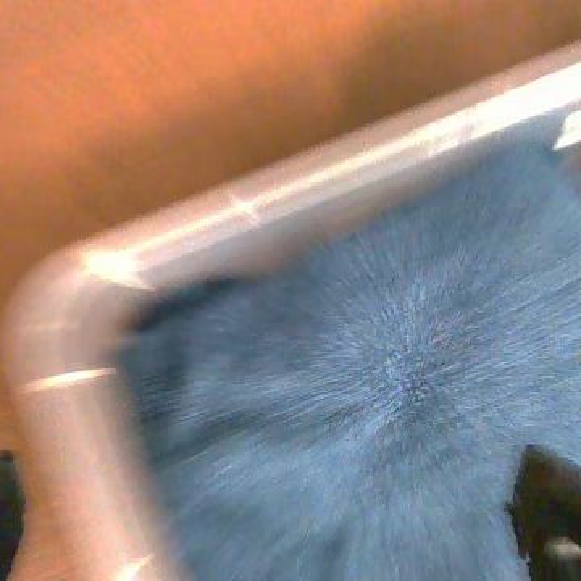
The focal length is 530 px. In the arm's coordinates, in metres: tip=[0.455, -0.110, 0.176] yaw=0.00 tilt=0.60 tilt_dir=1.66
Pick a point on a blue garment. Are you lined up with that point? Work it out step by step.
Blue garment: pixel (352, 381)
Where the gripper would land if it went straight down: (281, 434)
Gap right in the image ≈ 0.021 m
Gap up in the image ≈ 0.016 m
Image right, in the arm's axes = (cos(yaw), sin(yaw)) = (cos(0.00), sin(0.00)) = (1.000, 0.000)
Image up, in the arm's axes = (-sin(yaw), cos(yaw)) = (0.000, 1.000)
Move = gap right × image right + gap up × image up = 0.021 × (1.000, 0.000) + 0.016 × (0.000, 1.000) = (0.021, 0.016) m
New position = tip + move = (0.455, -0.110) + (0.021, 0.016) = (0.476, -0.094) m
Distance to move = √(0.021² + 0.016²) = 0.026 m
Lined up (within 0.02 m)? 0.026 ≥ 0.02, so no
